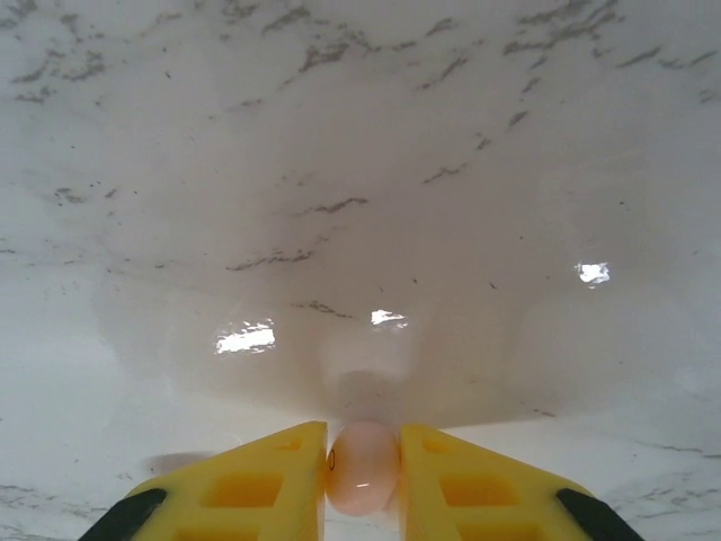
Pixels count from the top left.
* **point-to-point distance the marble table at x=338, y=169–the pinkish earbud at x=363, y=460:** 56 millimetres
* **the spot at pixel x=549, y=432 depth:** 95 millimetres
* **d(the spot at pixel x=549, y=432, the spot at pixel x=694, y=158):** 61 millimetres
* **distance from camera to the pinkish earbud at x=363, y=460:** 87 millimetres
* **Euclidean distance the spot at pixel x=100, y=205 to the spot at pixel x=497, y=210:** 70 millimetres
